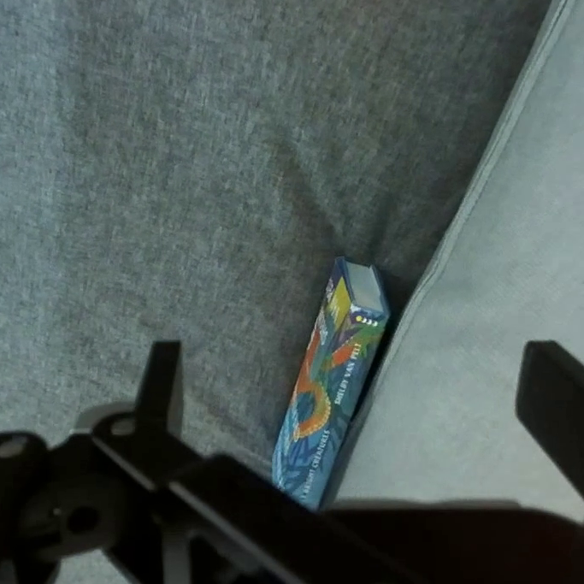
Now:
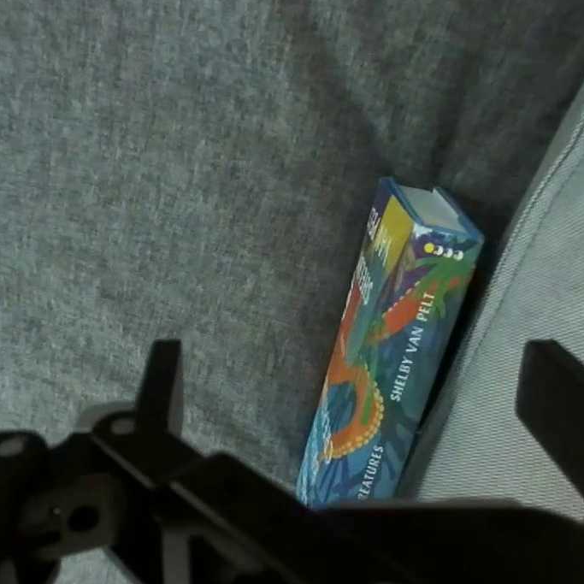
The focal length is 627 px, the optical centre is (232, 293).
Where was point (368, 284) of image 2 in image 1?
[324, 331]
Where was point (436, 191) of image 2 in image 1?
[371, 268]
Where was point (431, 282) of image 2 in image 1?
[359, 337]
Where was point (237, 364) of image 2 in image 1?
[234, 375]
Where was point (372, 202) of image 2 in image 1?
[330, 273]
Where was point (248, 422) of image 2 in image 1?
[239, 415]
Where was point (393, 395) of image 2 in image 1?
[336, 400]
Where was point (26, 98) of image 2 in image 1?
[100, 191]
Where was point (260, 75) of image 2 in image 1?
[261, 191]
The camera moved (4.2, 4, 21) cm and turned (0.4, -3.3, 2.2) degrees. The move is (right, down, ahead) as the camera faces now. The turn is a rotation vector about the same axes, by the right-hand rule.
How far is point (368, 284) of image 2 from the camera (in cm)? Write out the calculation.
Match in image 1: (324, 331)
Lens distortion: small
Corrected for the turn = (324, 331) rotated by (-0.4, 3.3, -2.2) degrees = (363, 332)
Disparity in y = 332 − 284 = 48 px
Pixels from centre = 332 − 293 = 39 px
Depth = (focal length × move down − pixels from centre × move ahead) / disparity = (627 × 4 − 39 × 21) / 48 = (2508 − 819) / 48 = 1689 / 48 = 35.2 cm
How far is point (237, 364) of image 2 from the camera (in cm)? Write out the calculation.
Match in image 1: (234, 375)
Lens distortion: small
Corrected for the turn = (234, 375) rotated by (-0.4, 3.3, -2.2) degrees = (273, 379)
Disparity in x = 273 − 237 = 36 px
Pixels from centre = 273 − 232 = 41 px
Depth = (focal length × move right − pixels from centre × move ahead) / disparity = (627 × 4.2 − 41 × 21) / 36 = (2633.4 − 861) / 36 = 1772.4 / 36 = 49.2 cm
